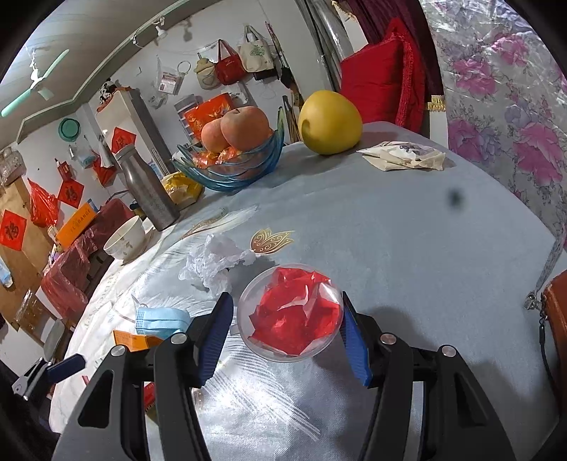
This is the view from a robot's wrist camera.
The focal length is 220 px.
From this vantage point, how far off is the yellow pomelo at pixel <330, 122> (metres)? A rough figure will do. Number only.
0.34
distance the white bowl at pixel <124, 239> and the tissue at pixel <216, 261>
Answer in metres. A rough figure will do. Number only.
0.31
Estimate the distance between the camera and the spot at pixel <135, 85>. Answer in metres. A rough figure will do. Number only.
1.57
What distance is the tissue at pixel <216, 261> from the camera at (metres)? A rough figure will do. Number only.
0.20
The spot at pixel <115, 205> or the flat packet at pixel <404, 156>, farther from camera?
spot at pixel <115, 205>
